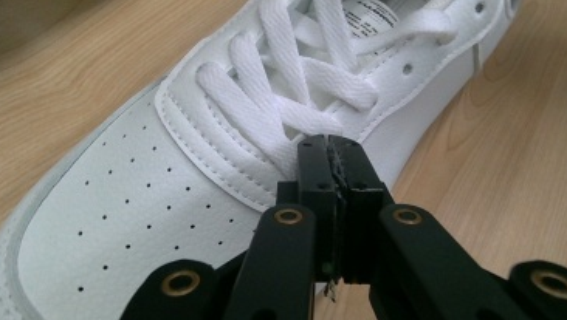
(1) Is the sneaker seen at (157, 175) less than 16 cm from the camera? Return JSON.
Solution: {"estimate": true}
(2) How far apart are the sneaker seen at (157, 175) and the spot at pixel (116, 306) in real space, point to point, in cm? Return JSON.
Solution: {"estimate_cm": 4.5}
(3) Based on this photo, what's the distance between the spot at pixel (39, 22) and the spot at pixel (261, 112), in cm? Return JSON.
Solution: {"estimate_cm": 14.4}
